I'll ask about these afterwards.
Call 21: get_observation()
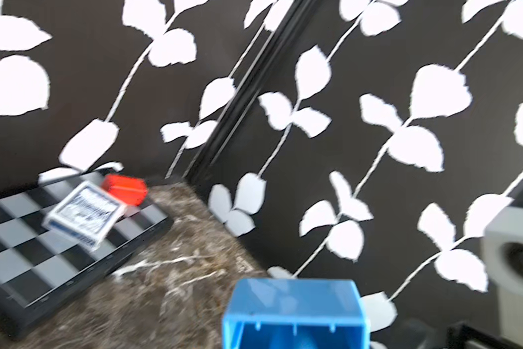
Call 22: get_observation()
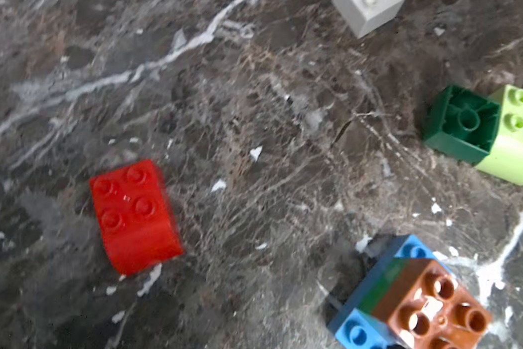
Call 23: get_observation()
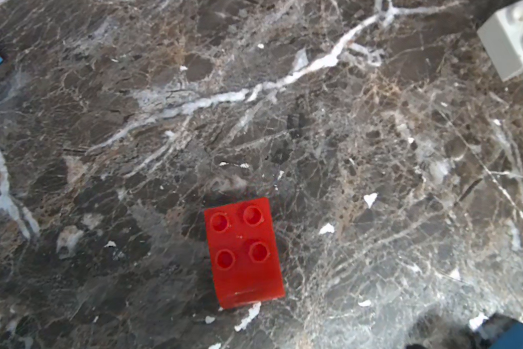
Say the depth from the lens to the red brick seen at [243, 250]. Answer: ~6.2 inches
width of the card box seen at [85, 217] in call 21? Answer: ~2.8 inches
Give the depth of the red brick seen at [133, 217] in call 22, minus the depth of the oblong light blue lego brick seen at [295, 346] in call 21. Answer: 3.7 inches
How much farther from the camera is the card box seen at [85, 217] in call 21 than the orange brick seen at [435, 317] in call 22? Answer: 12.1 inches
